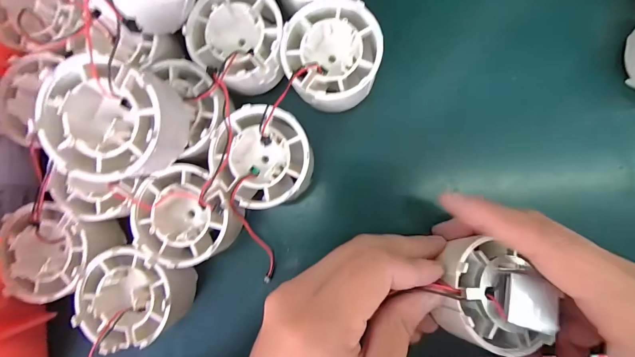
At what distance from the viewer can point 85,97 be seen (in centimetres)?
13.7

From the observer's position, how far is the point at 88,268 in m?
0.170

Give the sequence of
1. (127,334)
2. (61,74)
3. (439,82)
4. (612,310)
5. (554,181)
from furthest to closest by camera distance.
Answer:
(439,82) > (554,181) > (127,334) > (61,74) > (612,310)

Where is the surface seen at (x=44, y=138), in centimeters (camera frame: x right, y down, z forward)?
(-11.4, -1.7, 13.4)

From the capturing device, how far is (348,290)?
0.122m

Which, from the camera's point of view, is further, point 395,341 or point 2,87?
point 2,87

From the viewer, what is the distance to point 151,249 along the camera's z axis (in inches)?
6.55

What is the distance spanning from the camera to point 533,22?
23.5cm

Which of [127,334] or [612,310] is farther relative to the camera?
[127,334]

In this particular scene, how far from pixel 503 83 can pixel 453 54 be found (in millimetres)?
46

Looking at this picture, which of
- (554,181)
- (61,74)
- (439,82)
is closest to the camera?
(61,74)

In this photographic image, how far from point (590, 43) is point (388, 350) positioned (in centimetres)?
24.3

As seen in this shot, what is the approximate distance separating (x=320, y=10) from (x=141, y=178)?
5.04 inches

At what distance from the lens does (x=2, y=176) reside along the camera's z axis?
7.15 inches

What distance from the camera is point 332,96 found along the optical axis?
0.163m

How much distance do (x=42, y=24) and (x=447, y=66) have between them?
28.1 cm

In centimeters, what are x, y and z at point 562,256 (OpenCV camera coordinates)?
(9.2, 2.9, 12.0)

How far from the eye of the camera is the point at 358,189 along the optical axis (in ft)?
0.936

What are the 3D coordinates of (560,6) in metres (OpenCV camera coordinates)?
(0.168, -0.120, 0.223)

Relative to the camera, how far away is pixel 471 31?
0.255 m

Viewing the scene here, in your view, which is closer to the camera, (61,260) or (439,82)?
(61,260)

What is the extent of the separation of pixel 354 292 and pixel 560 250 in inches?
3.10

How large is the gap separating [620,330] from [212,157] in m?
0.180
